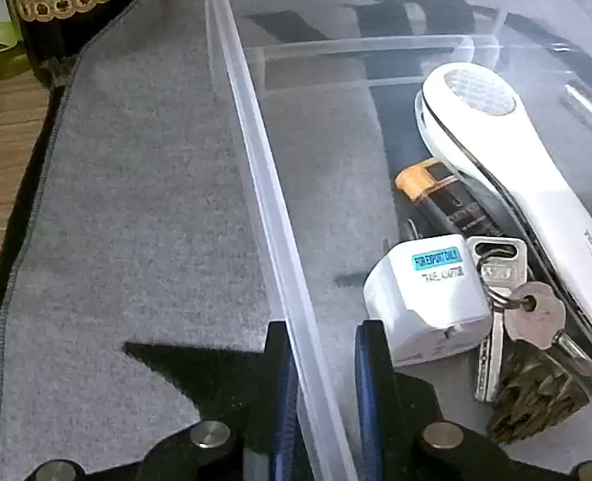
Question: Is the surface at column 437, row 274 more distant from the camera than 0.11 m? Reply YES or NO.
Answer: YES

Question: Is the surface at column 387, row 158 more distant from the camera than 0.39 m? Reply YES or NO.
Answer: NO

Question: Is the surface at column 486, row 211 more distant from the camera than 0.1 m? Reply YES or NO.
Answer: YES

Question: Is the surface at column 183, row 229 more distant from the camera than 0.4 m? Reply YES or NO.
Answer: NO

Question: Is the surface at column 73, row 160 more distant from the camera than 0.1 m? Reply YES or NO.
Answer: YES

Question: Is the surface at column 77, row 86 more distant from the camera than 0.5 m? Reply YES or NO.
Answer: NO

